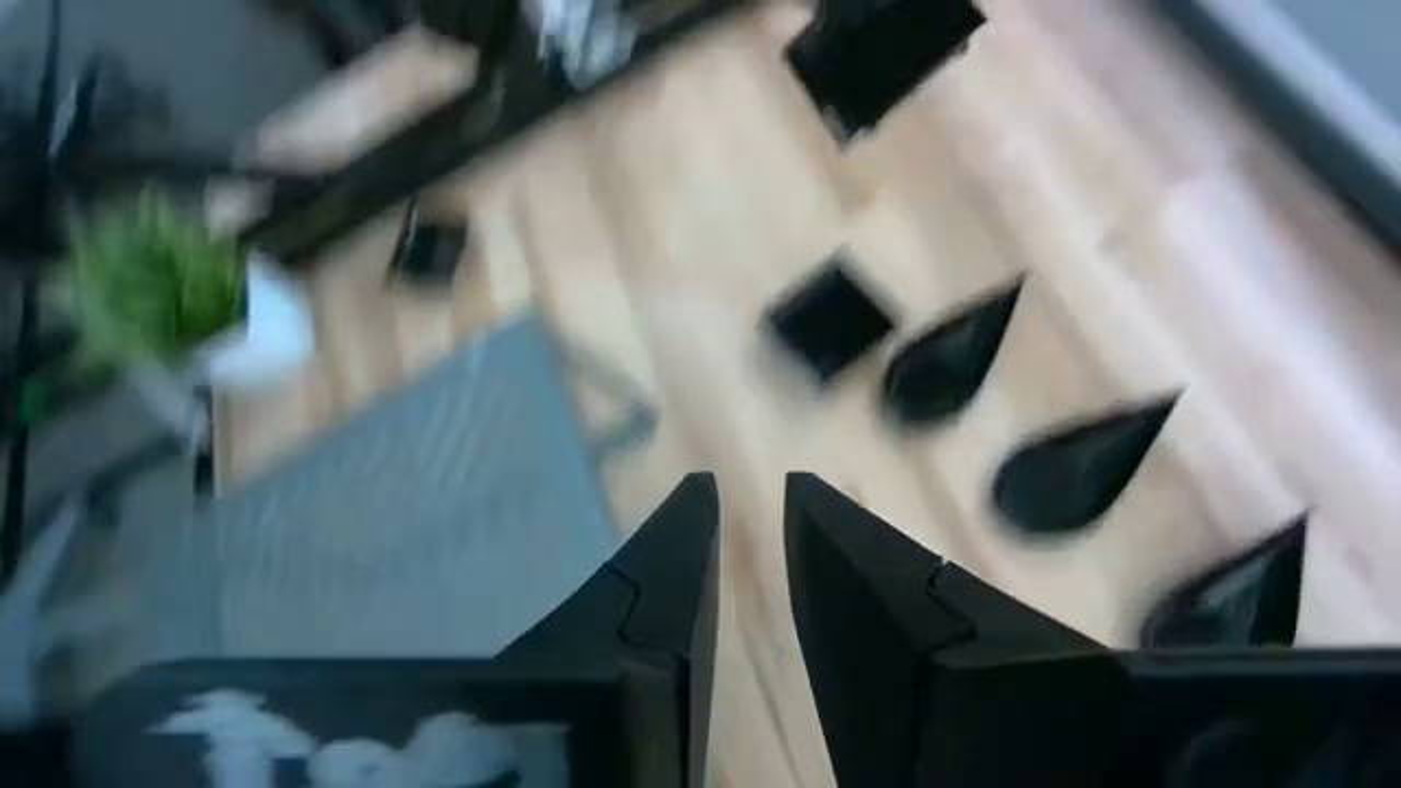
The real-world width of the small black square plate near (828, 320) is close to 5.4 cm.
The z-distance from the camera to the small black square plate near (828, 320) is 40.9 cm.
